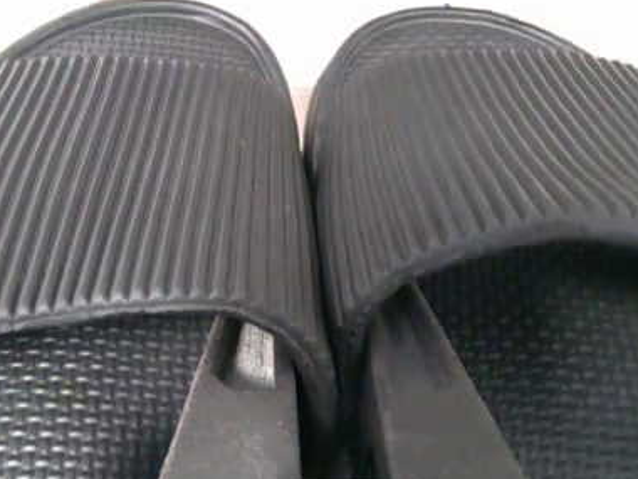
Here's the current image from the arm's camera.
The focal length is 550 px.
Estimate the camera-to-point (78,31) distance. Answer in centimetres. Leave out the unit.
12.9
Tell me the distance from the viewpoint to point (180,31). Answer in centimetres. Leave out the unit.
13.4
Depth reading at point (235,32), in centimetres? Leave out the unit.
13.5
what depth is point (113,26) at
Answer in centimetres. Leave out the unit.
13.3
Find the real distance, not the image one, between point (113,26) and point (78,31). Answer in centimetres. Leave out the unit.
0.8
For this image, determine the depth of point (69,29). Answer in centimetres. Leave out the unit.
12.9
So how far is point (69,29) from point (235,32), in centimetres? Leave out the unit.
4.0
